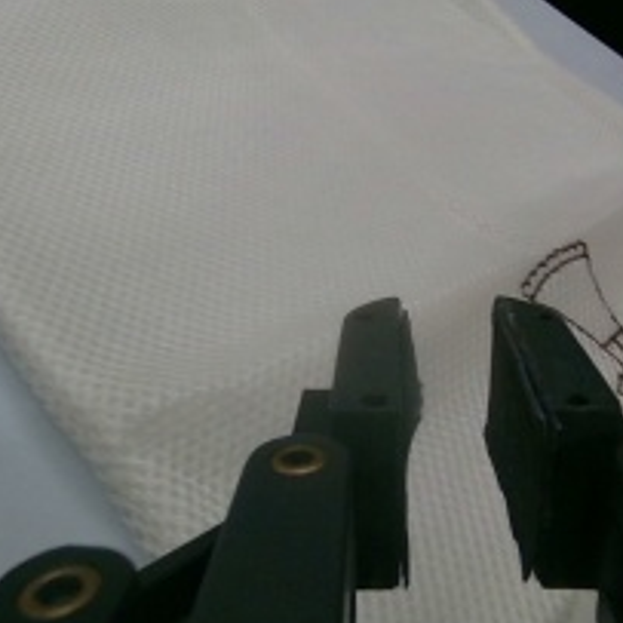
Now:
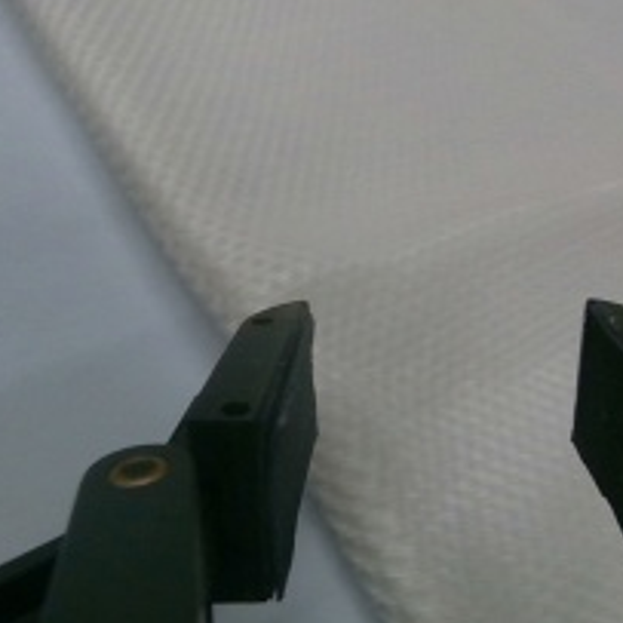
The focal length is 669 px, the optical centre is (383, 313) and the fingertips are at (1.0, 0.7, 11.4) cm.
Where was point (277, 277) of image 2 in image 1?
[129, 411]
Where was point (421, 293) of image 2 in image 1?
[256, 410]
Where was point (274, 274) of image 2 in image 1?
[127, 409]
